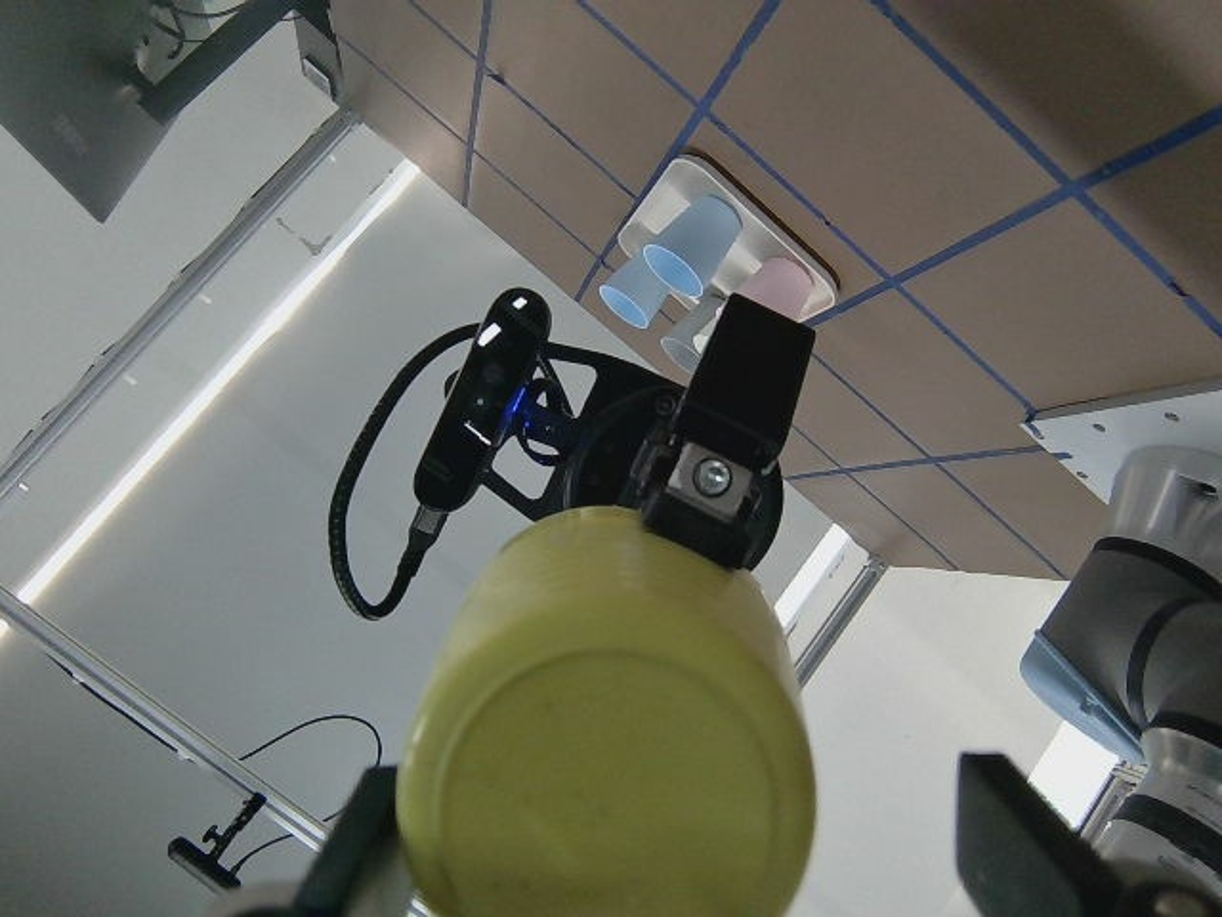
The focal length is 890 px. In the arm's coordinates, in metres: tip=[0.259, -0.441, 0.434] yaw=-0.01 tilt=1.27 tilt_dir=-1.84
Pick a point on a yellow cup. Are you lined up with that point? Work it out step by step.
Yellow cup: pixel (608, 763)
Where the gripper would land if it went straight down: above the picture
Error right in the picture ≈ -0.012 m
Error up in the picture ≈ 0.034 m, ignoring height (the point only appears below the landing spot because of the viewpoint)
Picture right, in the arm's axes = (cos(yaw), sin(yaw)) = (cos(-0.01), sin(-0.01)) = (1.000, -0.010)
Picture up, in the arm's axes = (-sin(yaw), cos(yaw)) = (0.010, 1.000)
Move = error right × picture right + error up × picture up = -0.012 × (1.000, -0.010) + 0.034 × (0.010, 1.000) = (-0.012, 0.034) m
Goal = tip + move = (0.259, -0.441) + (-0.012, 0.034) = (0.247, -0.407) m
Length of the move = √((-0.012)² + 0.034²) = 0.036 m
Lined up (within 0.02 m)? 0.036 ≥ 0.02, so no
